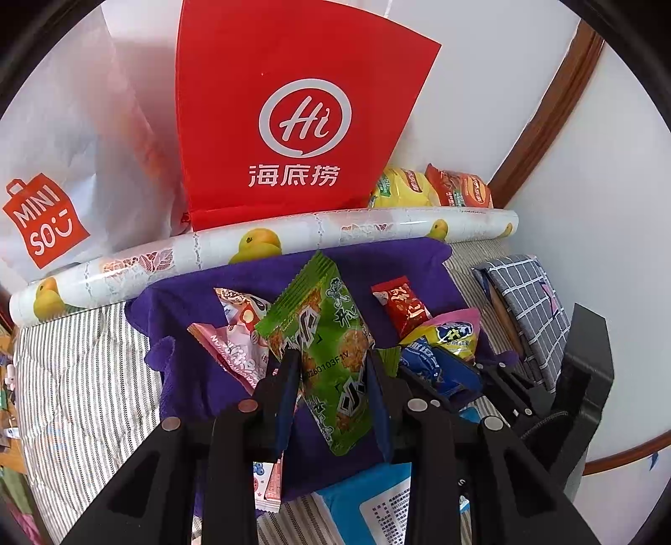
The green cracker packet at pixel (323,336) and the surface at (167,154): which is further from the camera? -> It would be the surface at (167,154).
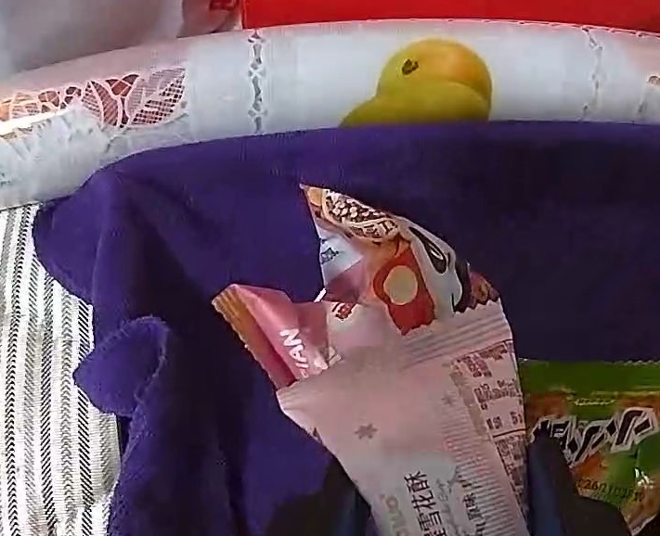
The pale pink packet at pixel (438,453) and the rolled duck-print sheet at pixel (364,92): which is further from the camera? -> It would be the rolled duck-print sheet.
